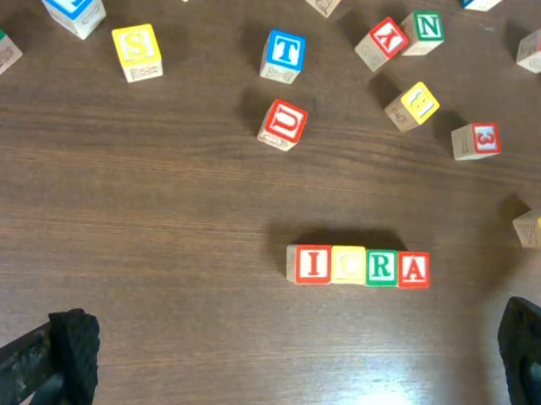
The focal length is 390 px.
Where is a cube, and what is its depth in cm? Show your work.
Pixel: (137, 49)
Edges: (132, 28), (145, 78)
Apparent size = √((145 - 132)² + (78 - 28)²) = 52 px
Real size ≈ 3.8 cm
Distance = focal length · real size / apparent size = 390 · 3.8 / 52 = 28.5 cm
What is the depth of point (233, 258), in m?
0.325
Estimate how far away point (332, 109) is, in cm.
36.2
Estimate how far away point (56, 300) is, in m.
0.288
